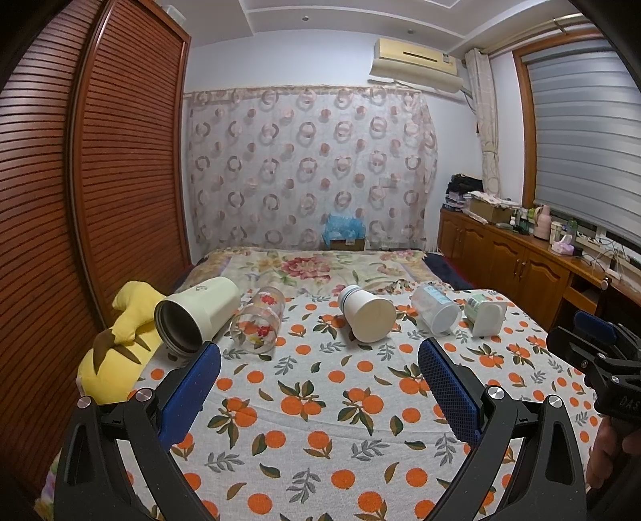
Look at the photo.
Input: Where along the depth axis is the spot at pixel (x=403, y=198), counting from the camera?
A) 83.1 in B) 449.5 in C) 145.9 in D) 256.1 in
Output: A)
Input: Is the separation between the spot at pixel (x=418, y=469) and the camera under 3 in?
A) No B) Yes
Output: A)
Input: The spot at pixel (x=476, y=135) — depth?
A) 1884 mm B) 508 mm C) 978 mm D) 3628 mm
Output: A)
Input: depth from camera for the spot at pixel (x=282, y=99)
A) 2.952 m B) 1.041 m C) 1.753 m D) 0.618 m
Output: C)
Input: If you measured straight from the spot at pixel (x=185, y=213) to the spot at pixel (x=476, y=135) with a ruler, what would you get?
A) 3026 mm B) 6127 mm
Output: A)
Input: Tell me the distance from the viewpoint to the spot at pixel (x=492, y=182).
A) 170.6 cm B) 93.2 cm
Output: A)
